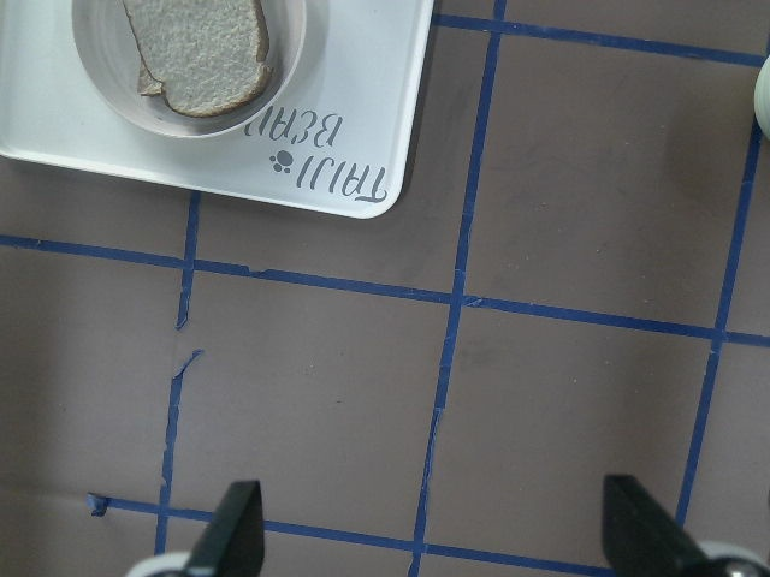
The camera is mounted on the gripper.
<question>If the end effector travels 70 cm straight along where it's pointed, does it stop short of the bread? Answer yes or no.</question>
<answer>no</answer>
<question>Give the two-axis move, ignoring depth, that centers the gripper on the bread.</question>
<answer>left 16.6 cm and up 23.0 cm</answer>
